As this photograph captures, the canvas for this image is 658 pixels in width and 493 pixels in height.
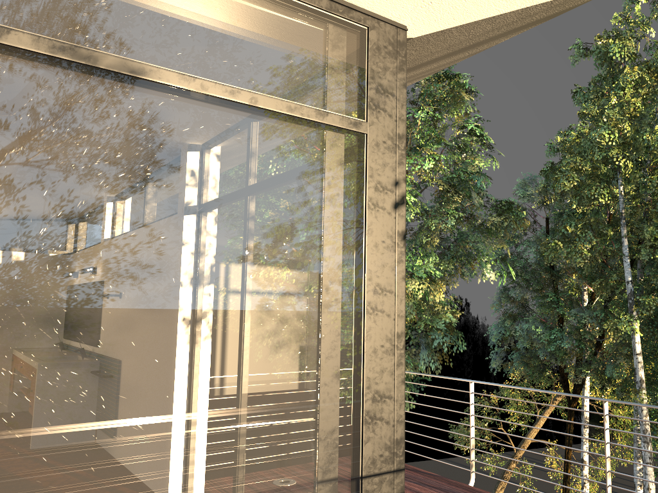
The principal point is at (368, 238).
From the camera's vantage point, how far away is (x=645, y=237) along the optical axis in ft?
47.5

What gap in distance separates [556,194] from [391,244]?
13.9 metres

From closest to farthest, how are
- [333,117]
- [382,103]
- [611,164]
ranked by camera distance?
[333,117]
[382,103]
[611,164]

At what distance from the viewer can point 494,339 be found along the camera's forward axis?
1680 cm

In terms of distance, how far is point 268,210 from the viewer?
195 centimetres

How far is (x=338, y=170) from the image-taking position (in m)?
2.15

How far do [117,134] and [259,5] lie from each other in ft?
2.33

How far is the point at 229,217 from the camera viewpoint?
186 centimetres

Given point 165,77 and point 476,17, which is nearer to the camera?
point 165,77

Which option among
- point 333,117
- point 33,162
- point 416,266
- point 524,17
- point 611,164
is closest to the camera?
point 33,162

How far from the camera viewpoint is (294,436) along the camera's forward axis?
1.93 m

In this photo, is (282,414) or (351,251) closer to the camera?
(282,414)

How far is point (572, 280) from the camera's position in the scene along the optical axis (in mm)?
18563

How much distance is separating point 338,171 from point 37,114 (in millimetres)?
991

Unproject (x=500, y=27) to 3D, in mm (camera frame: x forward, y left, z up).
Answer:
(2627, -612, 973)

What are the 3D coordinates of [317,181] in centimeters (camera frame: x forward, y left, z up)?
(208, 19, 21)

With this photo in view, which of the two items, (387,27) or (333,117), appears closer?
(333,117)

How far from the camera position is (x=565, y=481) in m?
17.9

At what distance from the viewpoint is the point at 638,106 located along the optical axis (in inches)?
543

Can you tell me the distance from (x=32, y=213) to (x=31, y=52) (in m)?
0.44

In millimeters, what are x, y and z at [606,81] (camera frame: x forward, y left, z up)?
(14613, -6116, 4022)

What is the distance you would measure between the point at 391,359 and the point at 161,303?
0.91 m

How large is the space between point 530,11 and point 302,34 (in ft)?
3.41
